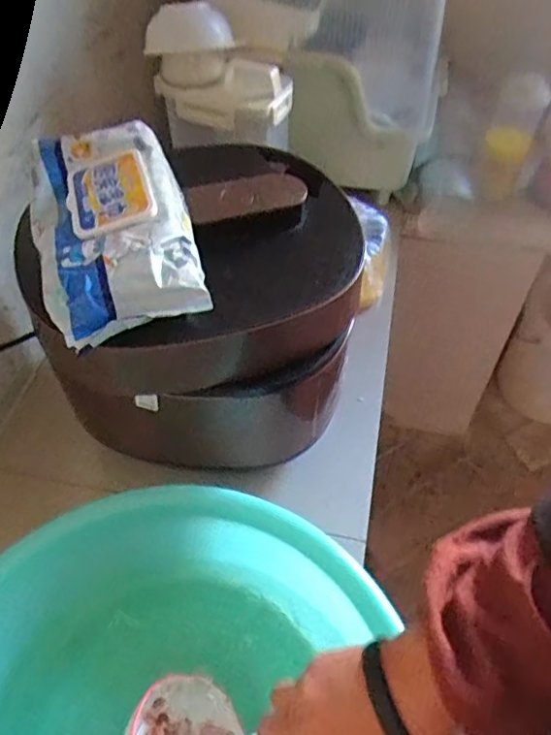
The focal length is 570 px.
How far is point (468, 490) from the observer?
1414 millimetres

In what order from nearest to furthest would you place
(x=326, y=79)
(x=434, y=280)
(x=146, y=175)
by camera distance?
(x=146, y=175) < (x=326, y=79) < (x=434, y=280)

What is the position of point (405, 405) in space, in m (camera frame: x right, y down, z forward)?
(0.319, 0.094, 1.399)

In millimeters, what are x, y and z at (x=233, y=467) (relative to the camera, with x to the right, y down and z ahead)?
(-44, 105, 593)

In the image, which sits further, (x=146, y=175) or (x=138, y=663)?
(x=138, y=663)

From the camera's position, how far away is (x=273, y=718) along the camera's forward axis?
1.152 feet

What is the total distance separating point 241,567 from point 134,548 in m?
0.098

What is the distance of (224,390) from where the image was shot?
0.477m

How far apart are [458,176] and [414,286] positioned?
255mm

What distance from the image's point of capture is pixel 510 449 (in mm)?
1463

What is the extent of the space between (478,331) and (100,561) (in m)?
0.959

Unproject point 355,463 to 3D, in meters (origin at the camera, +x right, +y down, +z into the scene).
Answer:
(0.096, 0.115, 0.680)

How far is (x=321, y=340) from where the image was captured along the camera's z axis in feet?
1.642

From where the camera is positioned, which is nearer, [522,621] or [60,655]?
[522,621]

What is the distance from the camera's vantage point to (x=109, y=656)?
49.8 cm

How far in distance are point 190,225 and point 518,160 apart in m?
0.703

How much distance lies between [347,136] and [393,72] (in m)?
0.187

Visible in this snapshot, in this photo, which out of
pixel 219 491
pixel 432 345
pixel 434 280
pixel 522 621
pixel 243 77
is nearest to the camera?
pixel 522 621

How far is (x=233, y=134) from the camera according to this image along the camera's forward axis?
67.9 centimetres

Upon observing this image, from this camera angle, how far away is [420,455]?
1411 mm

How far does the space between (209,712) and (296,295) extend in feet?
1.198

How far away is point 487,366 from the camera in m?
1.283

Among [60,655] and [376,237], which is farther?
[376,237]
